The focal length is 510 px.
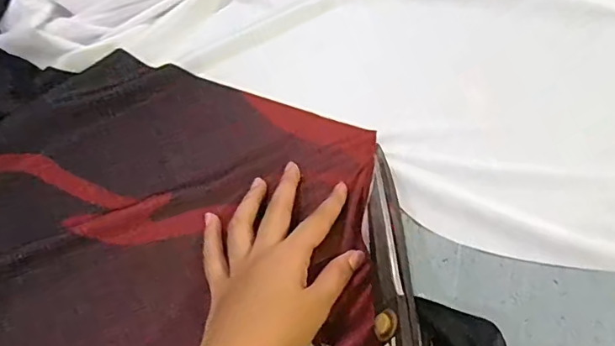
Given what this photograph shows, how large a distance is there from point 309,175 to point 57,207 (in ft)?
0.59

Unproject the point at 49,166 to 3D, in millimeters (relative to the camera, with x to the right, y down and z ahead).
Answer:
(-187, -4, 413)

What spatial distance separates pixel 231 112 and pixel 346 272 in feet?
0.55

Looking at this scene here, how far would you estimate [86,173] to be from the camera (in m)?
0.41

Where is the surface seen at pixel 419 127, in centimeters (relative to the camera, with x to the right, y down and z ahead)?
(8.9, -3.6, 39.4)

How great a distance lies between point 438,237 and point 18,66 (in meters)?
0.36

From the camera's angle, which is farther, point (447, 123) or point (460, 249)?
point (447, 123)

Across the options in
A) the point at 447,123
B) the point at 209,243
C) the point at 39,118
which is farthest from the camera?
the point at 39,118

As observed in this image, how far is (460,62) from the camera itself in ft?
1.35

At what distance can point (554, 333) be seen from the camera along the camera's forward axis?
0.30 meters

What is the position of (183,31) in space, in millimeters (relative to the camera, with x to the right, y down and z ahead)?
(-101, -119, 462)

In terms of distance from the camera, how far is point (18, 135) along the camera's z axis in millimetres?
429

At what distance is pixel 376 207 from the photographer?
34.7 cm

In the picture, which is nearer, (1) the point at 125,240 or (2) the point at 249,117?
(1) the point at 125,240

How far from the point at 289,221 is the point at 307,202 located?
2.4 cm

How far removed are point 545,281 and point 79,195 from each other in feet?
1.09

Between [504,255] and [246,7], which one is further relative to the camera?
[246,7]

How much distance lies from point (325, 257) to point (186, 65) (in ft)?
0.70

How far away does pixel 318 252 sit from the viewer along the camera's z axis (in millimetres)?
324

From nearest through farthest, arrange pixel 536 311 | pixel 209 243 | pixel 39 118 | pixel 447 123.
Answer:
pixel 536 311, pixel 209 243, pixel 447 123, pixel 39 118

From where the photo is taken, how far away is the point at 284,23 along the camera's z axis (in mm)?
465

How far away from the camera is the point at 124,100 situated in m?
0.43

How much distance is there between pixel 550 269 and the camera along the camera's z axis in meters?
0.33
